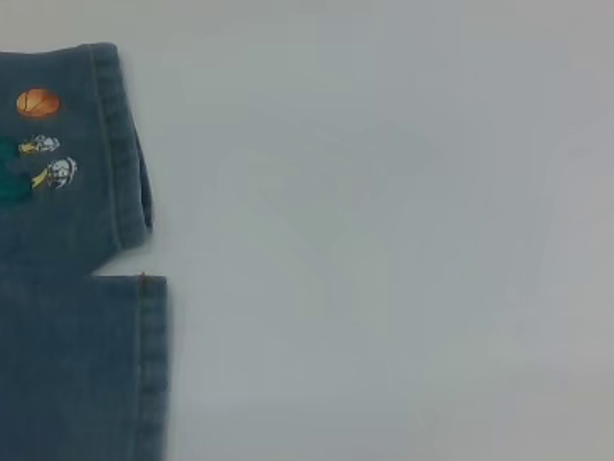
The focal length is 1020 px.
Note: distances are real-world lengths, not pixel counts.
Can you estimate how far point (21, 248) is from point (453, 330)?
about 0.238 m
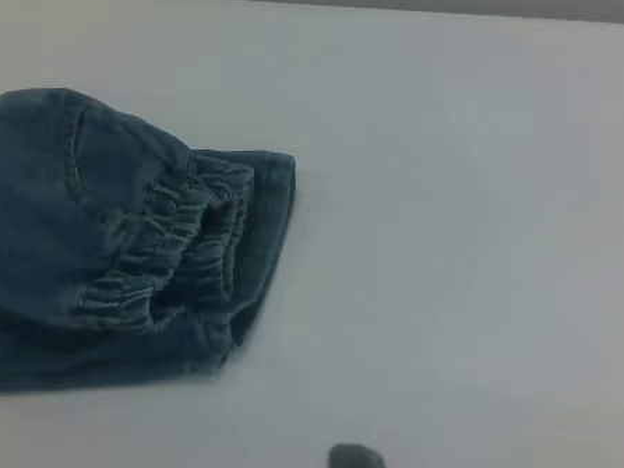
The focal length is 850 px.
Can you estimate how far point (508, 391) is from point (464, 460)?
about 0.051 m
